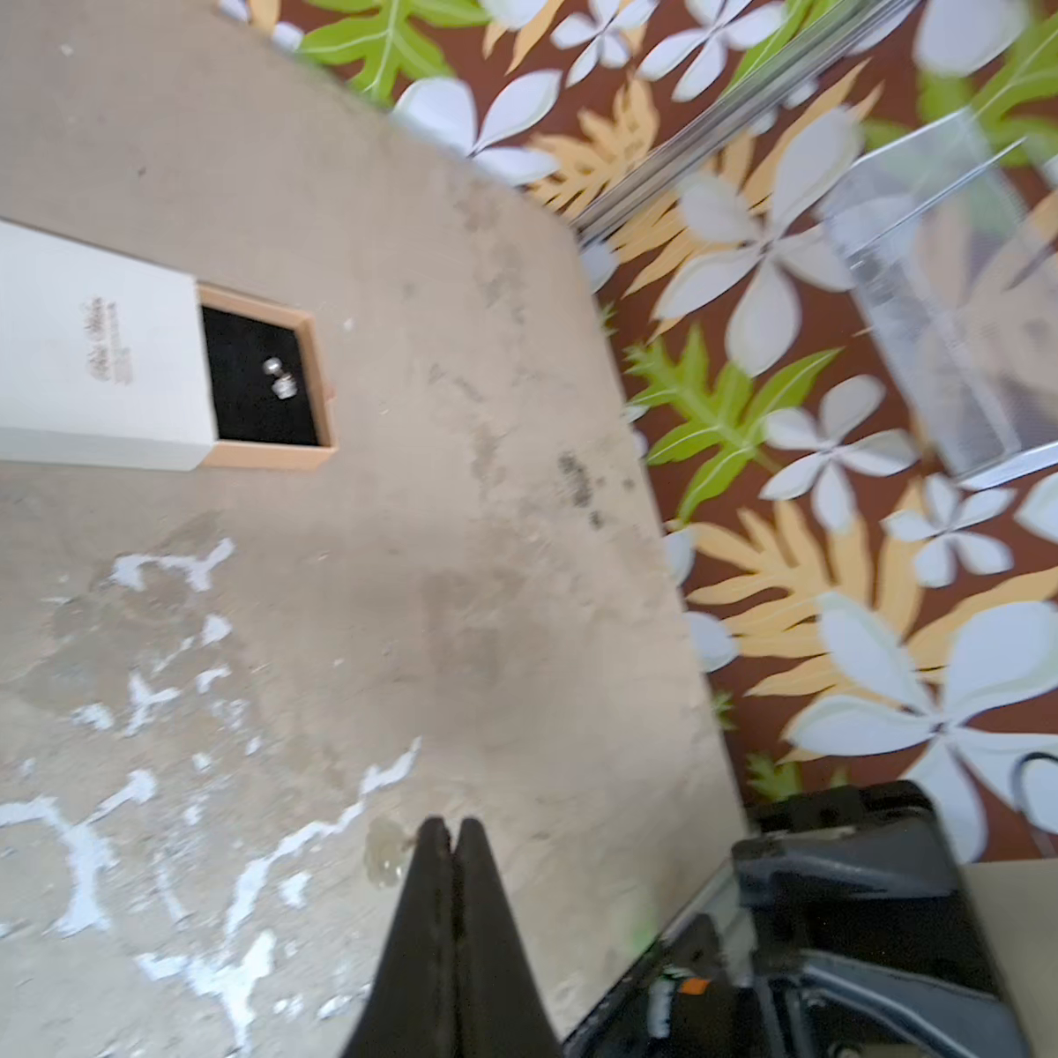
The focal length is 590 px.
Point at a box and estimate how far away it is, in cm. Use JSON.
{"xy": [137, 365], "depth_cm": 28.0}
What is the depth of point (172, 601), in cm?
29.5
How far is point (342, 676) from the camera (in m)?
0.348
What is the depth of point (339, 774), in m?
0.329
